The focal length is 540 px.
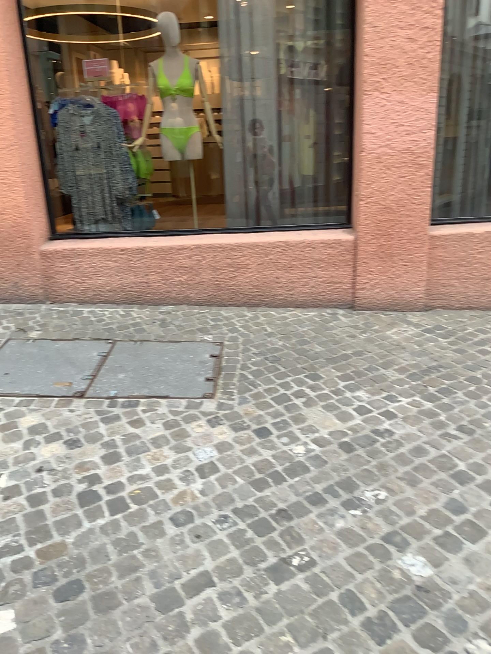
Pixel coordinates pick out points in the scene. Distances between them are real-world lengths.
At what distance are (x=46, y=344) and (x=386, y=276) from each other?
7.96 feet

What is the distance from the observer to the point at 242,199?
436 cm

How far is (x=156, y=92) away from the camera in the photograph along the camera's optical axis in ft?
13.7

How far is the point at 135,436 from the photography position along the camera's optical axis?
2545 mm

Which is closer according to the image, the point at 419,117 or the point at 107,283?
the point at 419,117

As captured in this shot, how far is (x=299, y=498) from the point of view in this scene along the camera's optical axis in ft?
7.04

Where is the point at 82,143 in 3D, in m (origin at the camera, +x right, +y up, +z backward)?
(-1.30, 1.42, -4.36)

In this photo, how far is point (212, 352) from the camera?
11.0ft

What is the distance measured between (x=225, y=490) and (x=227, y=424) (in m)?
0.49

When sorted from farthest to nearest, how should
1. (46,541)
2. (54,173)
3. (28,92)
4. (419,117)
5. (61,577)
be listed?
(54,173)
(28,92)
(419,117)
(46,541)
(61,577)

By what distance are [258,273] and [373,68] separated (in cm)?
158

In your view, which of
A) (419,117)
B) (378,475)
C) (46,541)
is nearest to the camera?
(46,541)

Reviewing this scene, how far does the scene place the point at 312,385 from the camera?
117 inches

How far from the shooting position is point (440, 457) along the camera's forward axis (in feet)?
7.77

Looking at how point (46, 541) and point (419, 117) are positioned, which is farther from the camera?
point (419, 117)

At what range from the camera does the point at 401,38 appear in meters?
3.51

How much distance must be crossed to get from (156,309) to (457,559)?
2759mm

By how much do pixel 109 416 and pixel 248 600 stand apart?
1.28 metres

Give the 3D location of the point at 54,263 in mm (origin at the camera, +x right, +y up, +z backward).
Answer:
(-1430, 426, -4082)

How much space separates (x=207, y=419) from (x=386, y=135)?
2312 mm

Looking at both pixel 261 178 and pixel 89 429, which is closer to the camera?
pixel 89 429

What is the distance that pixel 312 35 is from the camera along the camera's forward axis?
399 cm

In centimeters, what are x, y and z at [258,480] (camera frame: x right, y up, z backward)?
(6, -66, -225)
